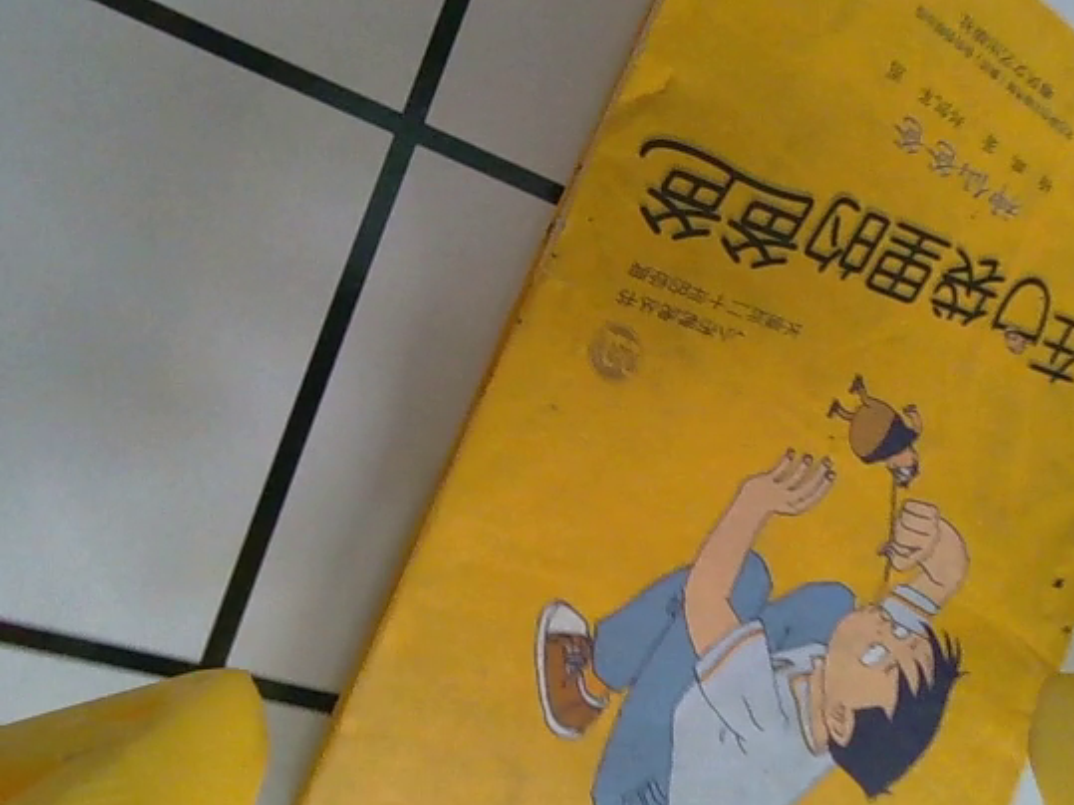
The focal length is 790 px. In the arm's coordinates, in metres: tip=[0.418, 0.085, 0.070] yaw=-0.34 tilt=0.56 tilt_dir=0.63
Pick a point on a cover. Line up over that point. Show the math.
Cover: pixel (798, 483)
Going straight down, the gripper lands at: (563, 629)
Gap right in the picture ≈ 0.045 m
Gap up in the picture ≈ 0.022 m
Picture right, in the arm's axes = (cos(yaw), sin(yaw)) = (cos(-0.34), sin(-0.34)) = (0.943, -0.333)
Picture up, in the arm's axes = (-sin(yaw), cos(yaw)) = (0.333, 0.943)
Move = gap right · picture right + gap up · picture up = 0.045 · (0.943, -0.333) + 0.022 · (0.333, 0.943) = (0.050, 0.006) m
New position = tip + move = (0.418, 0.085) + (0.050, 0.006) = (0.468, 0.091) m
Distance to move = √(0.050² + 0.006²) = 0.050 m
Already lined up (within 0.02 m)? 0.050 ≥ 0.02, so no
